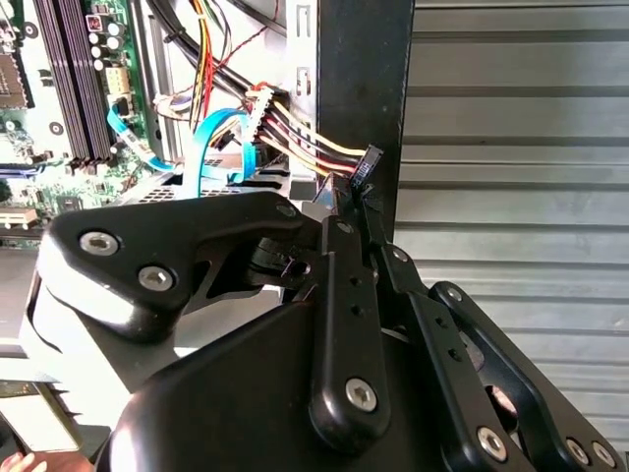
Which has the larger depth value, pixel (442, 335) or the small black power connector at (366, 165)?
small black power connector at (366, 165)
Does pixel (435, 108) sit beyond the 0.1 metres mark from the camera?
Yes.
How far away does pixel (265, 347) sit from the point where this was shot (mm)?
73
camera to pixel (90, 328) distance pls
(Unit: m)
0.067
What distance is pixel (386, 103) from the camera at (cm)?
15.8
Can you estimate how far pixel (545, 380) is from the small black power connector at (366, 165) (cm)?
9.2
